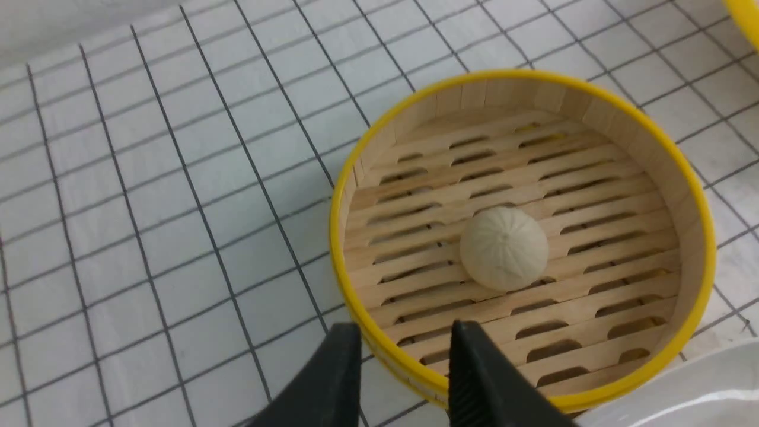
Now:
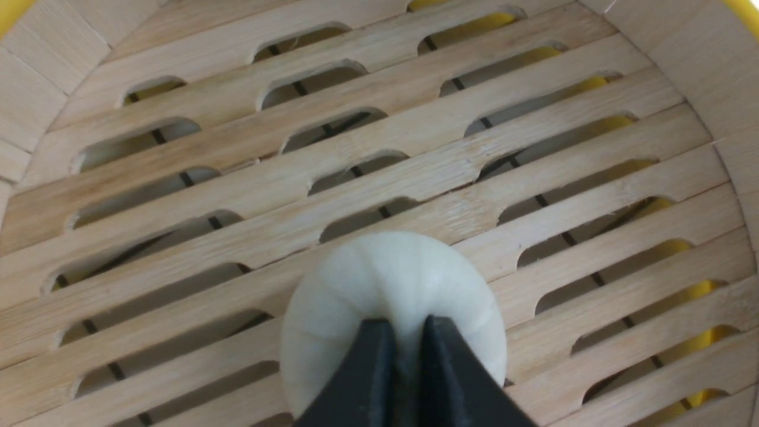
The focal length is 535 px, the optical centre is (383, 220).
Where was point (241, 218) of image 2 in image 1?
[441, 205]
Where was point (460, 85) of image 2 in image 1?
[535, 161]
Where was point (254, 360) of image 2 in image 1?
[443, 258]
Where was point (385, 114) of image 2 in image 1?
[503, 170]
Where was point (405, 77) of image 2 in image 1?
[513, 156]
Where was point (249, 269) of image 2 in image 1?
[444, 224]
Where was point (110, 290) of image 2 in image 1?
[389, 227]
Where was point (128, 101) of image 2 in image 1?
[399, 160]
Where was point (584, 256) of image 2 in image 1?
[591, 232]
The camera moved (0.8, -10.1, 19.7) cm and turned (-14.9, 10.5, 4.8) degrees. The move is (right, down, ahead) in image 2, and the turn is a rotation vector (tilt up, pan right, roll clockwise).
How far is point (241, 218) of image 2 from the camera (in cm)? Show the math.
In image 1: (441, 205)
Lens distortion: small
Without the rotation = (441, 205) rotated by (14.9, -10.5, -4.8) degrees = (335, 61)
Disparity in y = 61 - 218 = -157 px
Pixels from centre = 61 - 220 = -159 px
Depth = (focal length * move down - pixels from centre * move ahead) / disparity = (535 * (-10.1) - (-159) * 19.7) / (-157) = (-5403.5 - (-3132.3)) / (-157) = -2271.2 / (-157) = 14.5 cm
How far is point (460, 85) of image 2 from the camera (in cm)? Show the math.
In image 1: (535, 161)
Lens distortion: small
Without the rotation = (535, 161) rotated by (14.9, -10.5, -4.8) degrees = (428, 8)
Disparity in y = 8 - 85 = -77 px
Pixels from centre = 8 - 220 = -212 px
Depth = (focal length * move down - pixels from centre * move ahead) / disparity = (535 * (-10.1) - (-212) * 19.7) / (-77) = (-5403.5 - (-4176.4)) / (-77) = -1227.1 / (-77) = 15.9 cm
